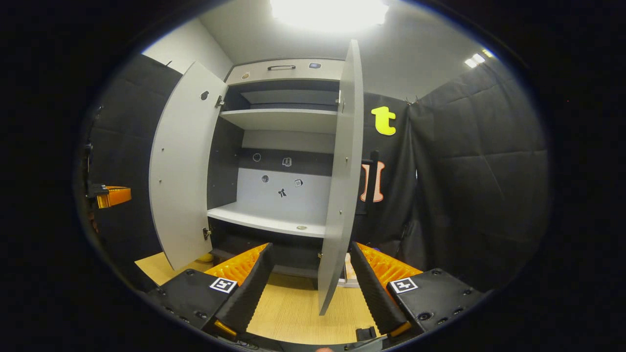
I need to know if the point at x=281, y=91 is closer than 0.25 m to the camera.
nope
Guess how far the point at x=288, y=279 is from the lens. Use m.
0.566 m
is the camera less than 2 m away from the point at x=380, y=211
yep
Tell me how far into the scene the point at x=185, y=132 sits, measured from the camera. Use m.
0.360 m
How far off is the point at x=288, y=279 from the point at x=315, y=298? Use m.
0.167 m
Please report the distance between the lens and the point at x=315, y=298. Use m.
0.450 m
